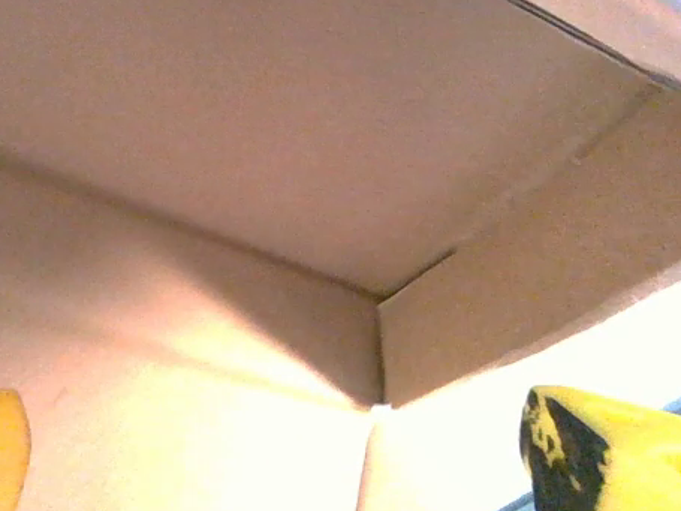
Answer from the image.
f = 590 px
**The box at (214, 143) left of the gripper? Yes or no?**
yes

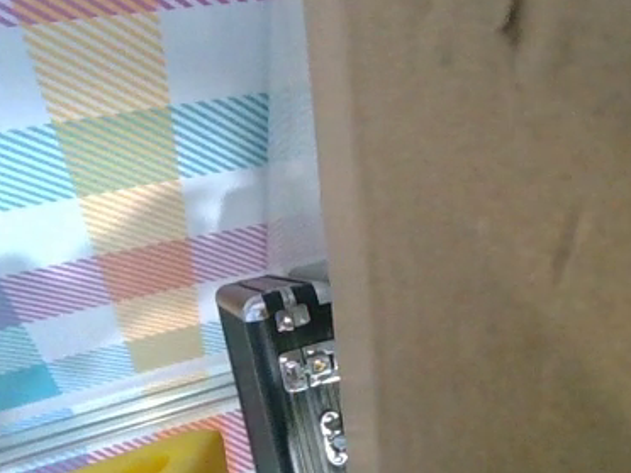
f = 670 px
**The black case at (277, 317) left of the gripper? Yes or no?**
yes

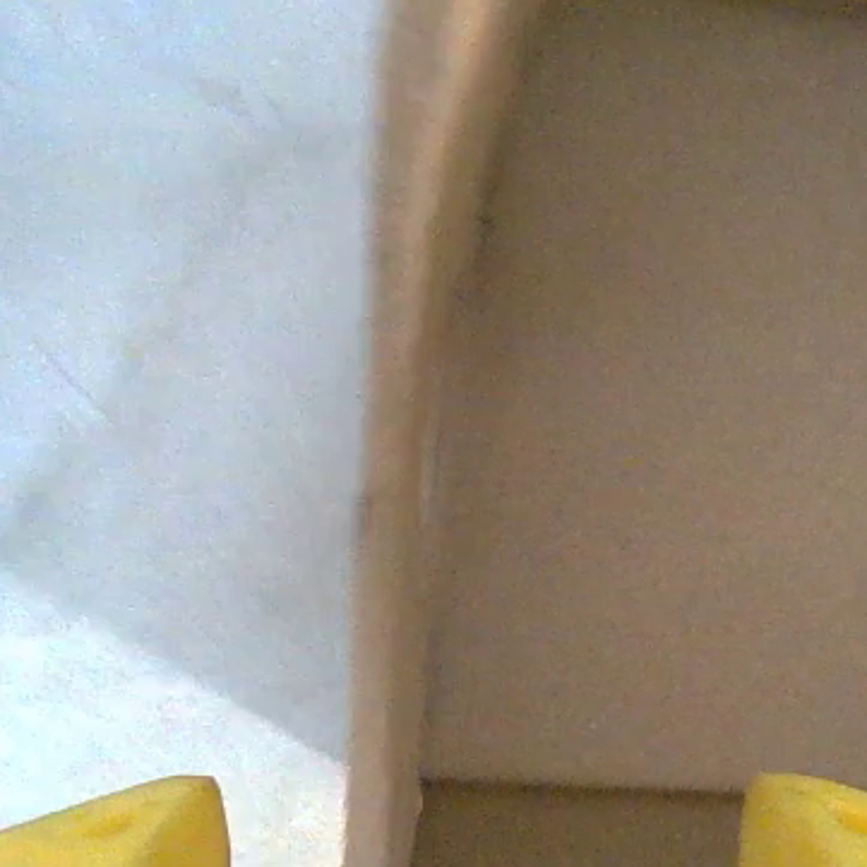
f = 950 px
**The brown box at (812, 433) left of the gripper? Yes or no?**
no

